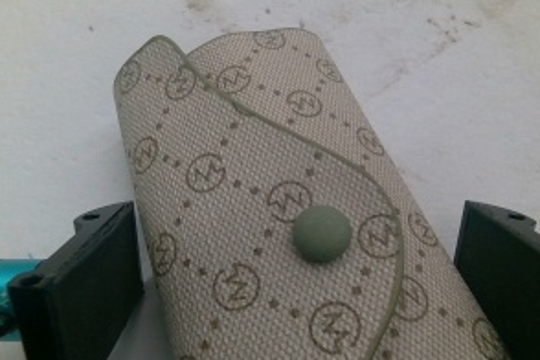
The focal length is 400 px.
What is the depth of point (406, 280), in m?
0.071
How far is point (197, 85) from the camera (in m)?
0.087
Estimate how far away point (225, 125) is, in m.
0.082
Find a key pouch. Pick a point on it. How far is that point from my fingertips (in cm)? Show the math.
Where the fingertips would meet: pixel (295, 246), depth ≈ 11.4 cm
Key pouch: pixel (303, 247), depth ≈ 6.8 cm
Ahead = object depth − fingertip depth = 6.8 − 11.4 = -4.6 cm
Right of the fingertips ≈ -0.2 cm
Down from the fingertips ≈ -0.3 cm
Distance = √(ahead² + right² + down²) = √((-4.6)² + (-0.2)² + (-0.3)²) = 4.6 cm
